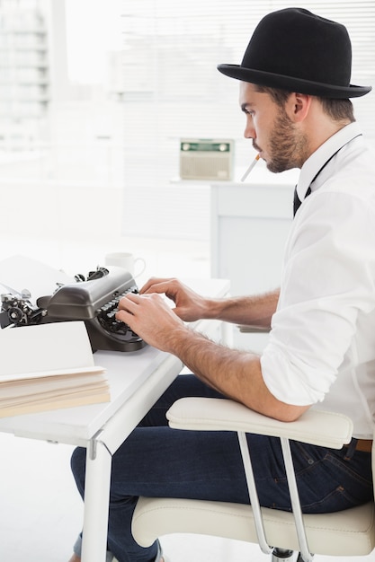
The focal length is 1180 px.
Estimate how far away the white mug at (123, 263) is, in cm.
262.6
